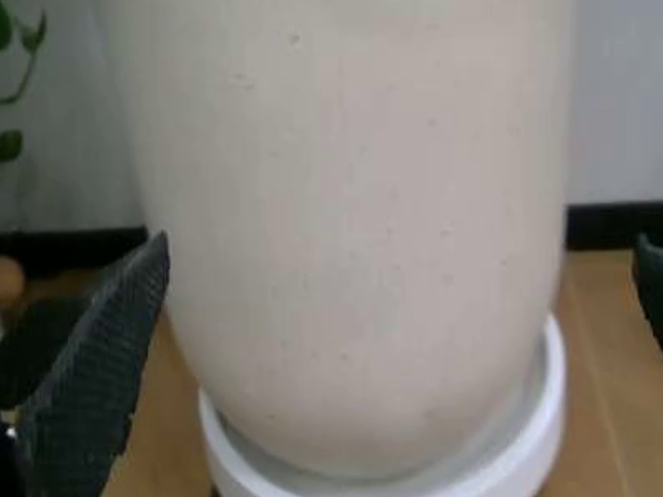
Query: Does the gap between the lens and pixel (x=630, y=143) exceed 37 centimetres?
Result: yep
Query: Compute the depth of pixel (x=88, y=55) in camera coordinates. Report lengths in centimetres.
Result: 94.6 centimetres
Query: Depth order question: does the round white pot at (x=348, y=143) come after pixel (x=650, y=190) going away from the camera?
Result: nope
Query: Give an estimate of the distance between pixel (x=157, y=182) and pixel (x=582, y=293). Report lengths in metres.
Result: 0.649 metres
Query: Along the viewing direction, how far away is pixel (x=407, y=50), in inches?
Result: 12.2 inches
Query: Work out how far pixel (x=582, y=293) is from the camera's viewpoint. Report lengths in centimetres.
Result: 79.4 centimetres
